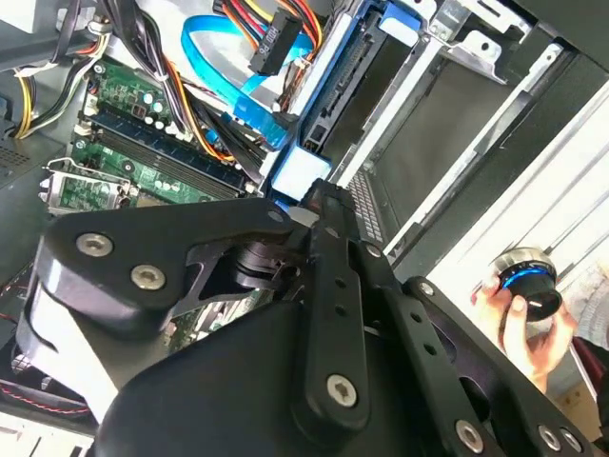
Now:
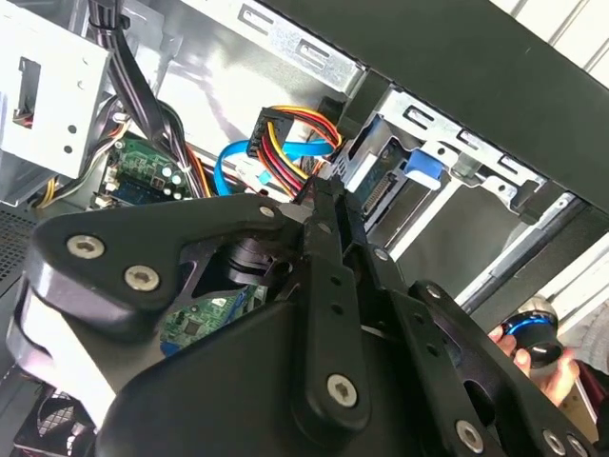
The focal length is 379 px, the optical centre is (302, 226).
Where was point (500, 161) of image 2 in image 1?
[481, 1]
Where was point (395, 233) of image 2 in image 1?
[372, 111]
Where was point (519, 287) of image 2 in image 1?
[505, 161]
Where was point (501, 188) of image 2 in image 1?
[485, 46]
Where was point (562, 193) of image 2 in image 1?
[550, 44]
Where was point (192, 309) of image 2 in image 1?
hidden
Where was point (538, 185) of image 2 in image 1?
[522, 34]
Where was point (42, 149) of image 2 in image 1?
out of view
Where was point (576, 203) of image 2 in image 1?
[565, 55]
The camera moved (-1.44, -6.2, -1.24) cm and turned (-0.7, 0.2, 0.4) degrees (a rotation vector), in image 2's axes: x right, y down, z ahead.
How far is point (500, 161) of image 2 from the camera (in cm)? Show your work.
Same point in image 1: (481, 1)
Lens distortion: small
Corrected for the turn = (481, 1) rotated by (0.7, -0.2, -0.4) degrees = (479, -6)
Parallax in y = -6 − 161 = -167 px
Pixels from centre = -6 − 226 = -232 px
Depth = (focal length × move down − pixels from centre × move ahead) ÷ parallax = (379 × (-6.2) − (-232) × (-1.24)) ÷ (-167) = (-2349.8 − 287.68) ÷ (-167) = -2637.48 ÷ (-167) = 15.8 cm
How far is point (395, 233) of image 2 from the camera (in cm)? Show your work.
Same point in image 1: (372, 111)
Lens distortion: small
Corrected for the turn = (372, 111) rotated by (0.7, -0.2, -0.4) degrees = (370, 106)
Parallax in y = 106 − 233 = -127 px
Pixels from centre = 106 − 226 = -120 px
Depth = (focal length × move down − pixels from centre × move ahead) ÷ parallax = (379 × (-6.2) − (-120) × (-1.24)) ÷ (-127) = (-2349.8 − 148.8) ÷ (-127) = -2498.6 ÷ (-127) = 19.7 cm
